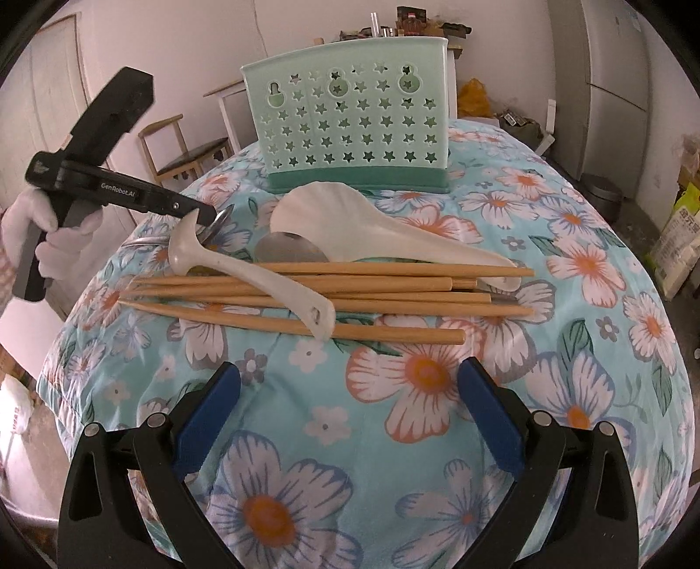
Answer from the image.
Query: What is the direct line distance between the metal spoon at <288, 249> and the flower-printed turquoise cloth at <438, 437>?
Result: 13.9 cm
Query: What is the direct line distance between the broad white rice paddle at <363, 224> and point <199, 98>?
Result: 205.5 cm
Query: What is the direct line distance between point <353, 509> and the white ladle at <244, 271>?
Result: 11.4 cm
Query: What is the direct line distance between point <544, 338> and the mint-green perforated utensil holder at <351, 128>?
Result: 21.3 cm
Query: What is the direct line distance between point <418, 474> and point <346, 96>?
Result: 25.1 cm
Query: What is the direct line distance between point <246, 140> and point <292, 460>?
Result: 238.3 cm
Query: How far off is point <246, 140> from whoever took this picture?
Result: 189.6 cm
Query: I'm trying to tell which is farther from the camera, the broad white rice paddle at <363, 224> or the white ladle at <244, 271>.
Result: the broad white rice paddle
